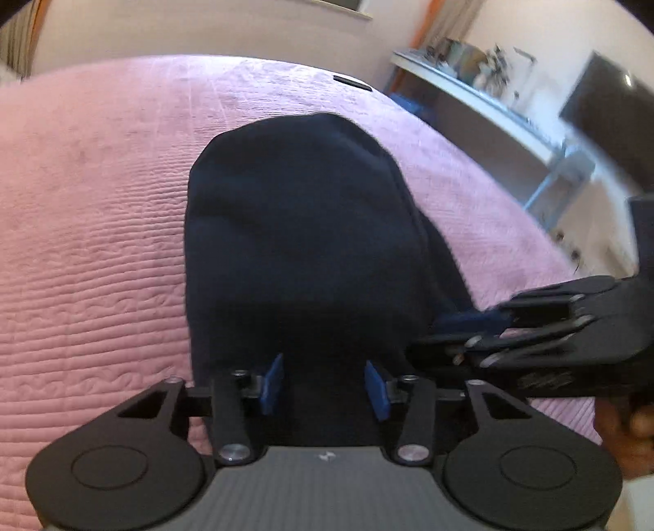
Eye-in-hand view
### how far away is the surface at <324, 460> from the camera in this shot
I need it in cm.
roughly 6.1 centimeters

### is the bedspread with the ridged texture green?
no, it's pink

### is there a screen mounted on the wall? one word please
yes

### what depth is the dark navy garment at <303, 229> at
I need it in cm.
roughly 19.8 centimeters

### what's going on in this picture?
black gripper jaws with blue tips are at a dark piece of fabric lying on a pink quilted bed, with a second gripper on the right and a desk and wall screen in the background.

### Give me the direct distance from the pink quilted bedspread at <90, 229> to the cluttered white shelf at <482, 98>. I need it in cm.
roughly 166.0 centimeters

